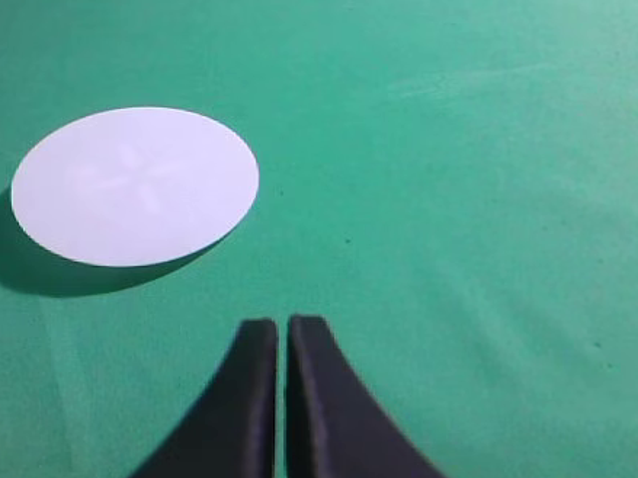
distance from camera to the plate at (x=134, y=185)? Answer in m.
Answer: Approximately 0.338 meters.
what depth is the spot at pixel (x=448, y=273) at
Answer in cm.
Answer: 29.5 centimeters from the camera.
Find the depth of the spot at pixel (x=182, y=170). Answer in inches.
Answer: 13.6 inches.
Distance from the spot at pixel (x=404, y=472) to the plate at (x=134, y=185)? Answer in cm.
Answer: Roughly 28.3 centimeters.
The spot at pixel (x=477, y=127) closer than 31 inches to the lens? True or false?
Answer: true
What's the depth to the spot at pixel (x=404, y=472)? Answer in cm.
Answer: Somewhere near 7.7 centimeters.
